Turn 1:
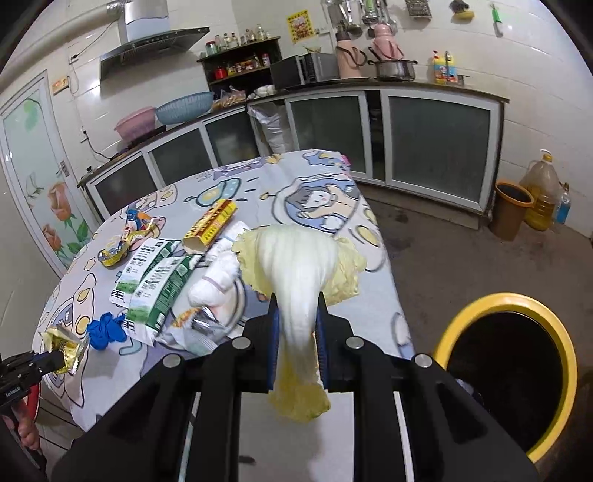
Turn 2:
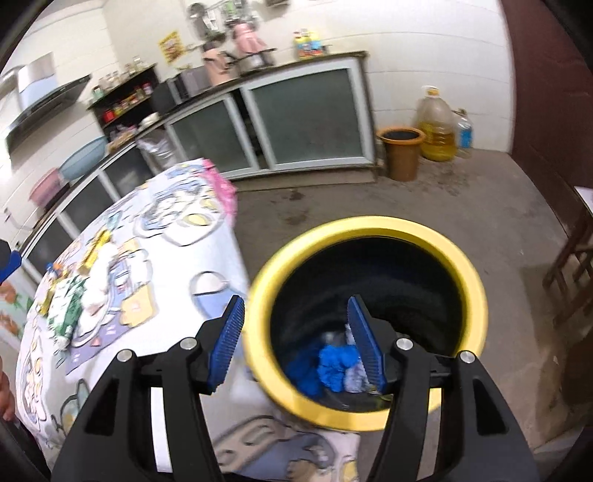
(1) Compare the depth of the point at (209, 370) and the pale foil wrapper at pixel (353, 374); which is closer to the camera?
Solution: The point at (209, 370), by the look of it.
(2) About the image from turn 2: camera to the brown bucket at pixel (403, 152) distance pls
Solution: Around 104.6 centimeters.
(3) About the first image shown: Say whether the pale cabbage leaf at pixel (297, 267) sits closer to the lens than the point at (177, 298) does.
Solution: Yes.
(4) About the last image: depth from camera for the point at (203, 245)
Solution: Its depth is about 33.2 centimeters.
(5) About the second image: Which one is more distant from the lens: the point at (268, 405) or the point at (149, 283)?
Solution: The point at (149, 283), I'd say.
